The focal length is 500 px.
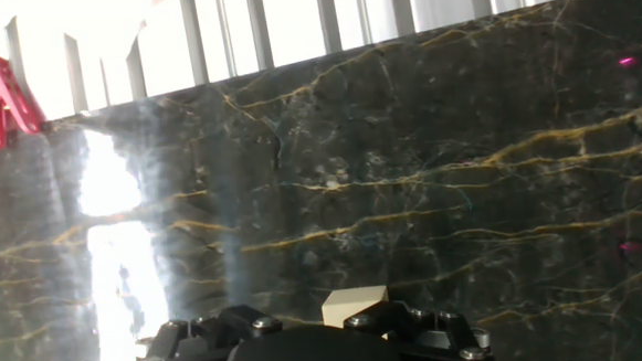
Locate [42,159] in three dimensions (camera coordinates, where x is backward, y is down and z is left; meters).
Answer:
(-0.310, -0.013, 0.172)

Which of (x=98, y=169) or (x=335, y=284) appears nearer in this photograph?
(x=335, y=284)

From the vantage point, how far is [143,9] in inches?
11.54

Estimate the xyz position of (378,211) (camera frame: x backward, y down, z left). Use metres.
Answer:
(-0.270, 0.017, -0.031)

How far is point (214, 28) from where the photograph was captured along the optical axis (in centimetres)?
28.7

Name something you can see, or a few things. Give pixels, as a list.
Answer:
- small block [351, 305]

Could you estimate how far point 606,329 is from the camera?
0.819 feet

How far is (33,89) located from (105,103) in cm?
5.0

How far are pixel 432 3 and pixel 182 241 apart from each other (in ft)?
0.63

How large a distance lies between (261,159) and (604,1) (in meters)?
0.19

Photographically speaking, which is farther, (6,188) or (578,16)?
(6,188)

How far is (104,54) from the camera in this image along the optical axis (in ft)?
0.99

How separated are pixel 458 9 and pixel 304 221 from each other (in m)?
0.14

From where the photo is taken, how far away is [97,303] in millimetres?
306

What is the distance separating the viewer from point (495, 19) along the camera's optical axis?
0.26 metres

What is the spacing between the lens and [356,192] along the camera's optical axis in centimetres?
27.2

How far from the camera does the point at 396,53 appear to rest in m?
0.27

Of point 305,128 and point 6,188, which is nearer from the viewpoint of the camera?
point 305,128
